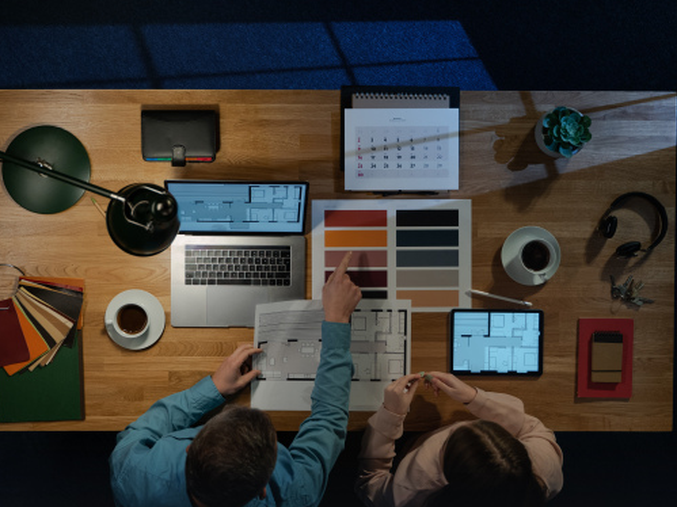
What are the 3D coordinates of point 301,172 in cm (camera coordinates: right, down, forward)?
(-12, -26, 155)

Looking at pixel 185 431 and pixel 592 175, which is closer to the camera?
pixel 185 431

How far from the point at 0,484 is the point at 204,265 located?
1.55 m

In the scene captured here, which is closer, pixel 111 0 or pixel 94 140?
pixel 94 140

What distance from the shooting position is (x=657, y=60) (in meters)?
2.32

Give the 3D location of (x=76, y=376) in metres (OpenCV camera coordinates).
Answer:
(-0.82, 0.38, 1.47)

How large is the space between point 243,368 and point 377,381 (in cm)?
43

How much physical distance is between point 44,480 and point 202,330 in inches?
50.0

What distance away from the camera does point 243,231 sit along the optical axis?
4.97 feet

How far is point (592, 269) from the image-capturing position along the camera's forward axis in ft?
5.22

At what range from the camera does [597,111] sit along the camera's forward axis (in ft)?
5.21

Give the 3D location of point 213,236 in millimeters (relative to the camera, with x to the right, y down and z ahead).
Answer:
(-395, -53, 1518)

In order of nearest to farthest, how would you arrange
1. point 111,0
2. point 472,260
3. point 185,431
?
point 185,431 < point 472,260 < point 111,0

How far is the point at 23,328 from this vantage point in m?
1.45

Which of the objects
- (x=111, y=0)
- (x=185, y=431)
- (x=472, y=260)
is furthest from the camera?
(x=111, y=0)

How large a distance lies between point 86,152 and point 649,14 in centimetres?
249

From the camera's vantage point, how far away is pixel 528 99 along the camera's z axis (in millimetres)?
1566

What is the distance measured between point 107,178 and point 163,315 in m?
0.46

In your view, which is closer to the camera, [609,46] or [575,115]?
[575,115]

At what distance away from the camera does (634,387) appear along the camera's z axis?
160cm

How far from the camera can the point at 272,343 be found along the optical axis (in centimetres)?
152

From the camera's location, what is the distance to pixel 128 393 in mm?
1505

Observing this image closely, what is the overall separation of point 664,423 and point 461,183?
3.29 feet
